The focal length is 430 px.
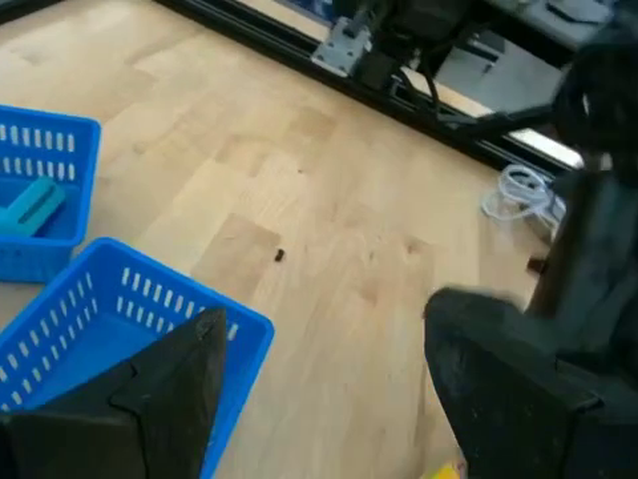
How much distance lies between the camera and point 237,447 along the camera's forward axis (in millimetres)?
248

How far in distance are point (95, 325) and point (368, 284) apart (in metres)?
0.216

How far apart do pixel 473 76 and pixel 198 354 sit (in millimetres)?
3720

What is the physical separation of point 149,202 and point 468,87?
334.4 centimetres

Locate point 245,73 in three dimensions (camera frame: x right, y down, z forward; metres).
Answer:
(-0.090, -0.201, 0.518)

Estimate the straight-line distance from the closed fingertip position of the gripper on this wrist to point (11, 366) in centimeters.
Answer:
17.6

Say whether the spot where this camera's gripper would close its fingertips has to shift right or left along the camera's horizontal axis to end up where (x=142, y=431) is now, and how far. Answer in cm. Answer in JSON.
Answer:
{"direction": "left", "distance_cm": 2.5}

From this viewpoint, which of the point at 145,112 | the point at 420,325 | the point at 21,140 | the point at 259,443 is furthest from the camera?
the point at 145,112

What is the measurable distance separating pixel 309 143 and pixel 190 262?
0.218m

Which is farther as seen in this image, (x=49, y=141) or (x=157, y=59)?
(x=157, y=59)

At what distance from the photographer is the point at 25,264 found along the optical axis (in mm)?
235

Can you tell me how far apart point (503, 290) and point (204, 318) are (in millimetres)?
398

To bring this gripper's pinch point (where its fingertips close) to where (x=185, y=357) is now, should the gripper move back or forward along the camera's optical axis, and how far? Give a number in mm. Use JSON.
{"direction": "back", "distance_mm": 36}

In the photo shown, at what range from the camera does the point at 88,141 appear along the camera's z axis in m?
0.291

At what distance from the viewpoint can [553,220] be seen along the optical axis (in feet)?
1.622

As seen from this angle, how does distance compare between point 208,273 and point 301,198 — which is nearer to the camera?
point 208,273

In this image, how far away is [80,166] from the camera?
0.303 meters

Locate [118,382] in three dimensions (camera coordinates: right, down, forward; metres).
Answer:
(-0.031, 0.022, 0.064)

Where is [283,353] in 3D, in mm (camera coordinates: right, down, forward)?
(-25, 79, 299)

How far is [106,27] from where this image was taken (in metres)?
0.474

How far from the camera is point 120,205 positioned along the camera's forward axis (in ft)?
1.064

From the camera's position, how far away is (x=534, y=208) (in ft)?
1.634

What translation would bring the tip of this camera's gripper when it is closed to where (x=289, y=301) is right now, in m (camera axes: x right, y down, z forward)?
(-0.024, 0.027, 0.219)

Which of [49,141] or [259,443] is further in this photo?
[49,141]

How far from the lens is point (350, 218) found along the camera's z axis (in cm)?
41.8

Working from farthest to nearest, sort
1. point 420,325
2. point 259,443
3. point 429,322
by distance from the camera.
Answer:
point 420,325
point 259,443
point 429,322

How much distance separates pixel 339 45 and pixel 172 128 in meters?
0.293
